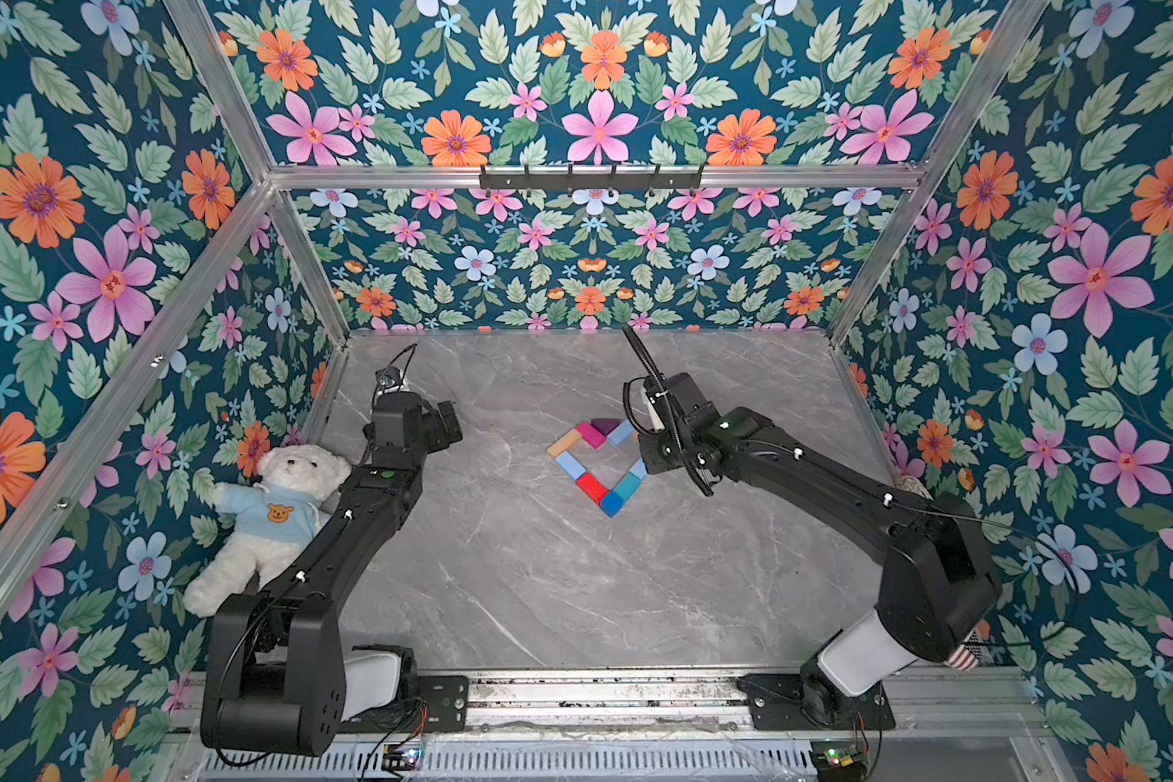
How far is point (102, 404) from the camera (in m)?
0.61
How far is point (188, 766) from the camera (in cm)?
71.3
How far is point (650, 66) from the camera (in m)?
0.82
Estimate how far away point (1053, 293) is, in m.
0.73
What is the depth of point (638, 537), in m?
0.92
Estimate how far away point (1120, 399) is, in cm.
64.3
